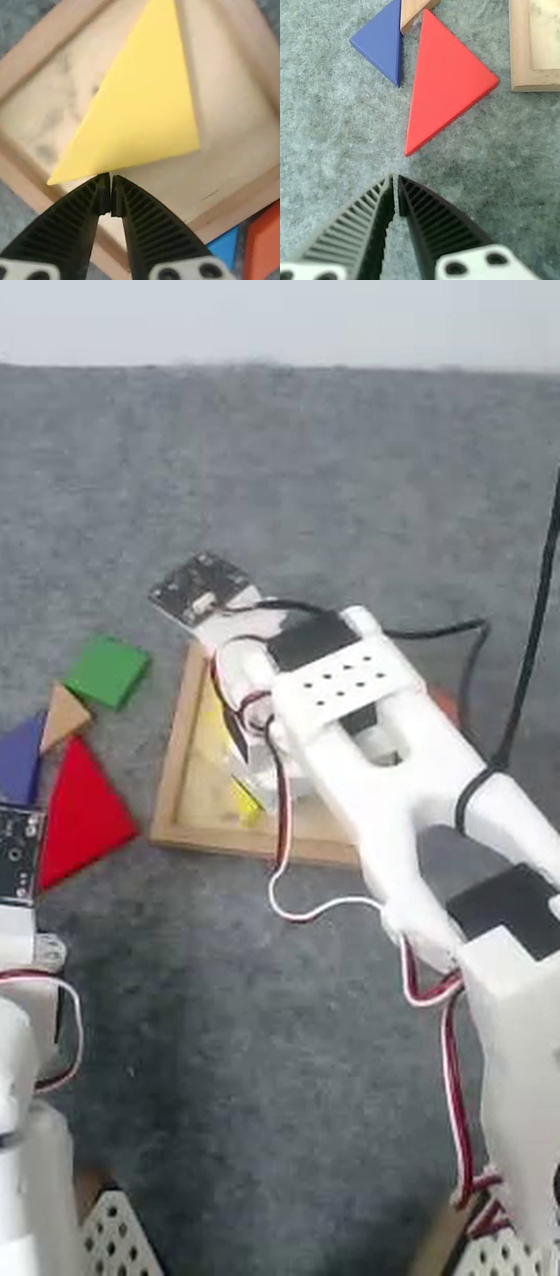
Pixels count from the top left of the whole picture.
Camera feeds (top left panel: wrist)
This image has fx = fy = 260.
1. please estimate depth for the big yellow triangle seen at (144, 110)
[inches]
~4in.
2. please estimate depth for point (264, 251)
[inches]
~5in.
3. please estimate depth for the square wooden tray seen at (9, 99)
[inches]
~4in.
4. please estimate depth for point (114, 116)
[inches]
~4in.
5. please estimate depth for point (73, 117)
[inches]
~4in.
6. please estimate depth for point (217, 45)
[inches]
~4in.
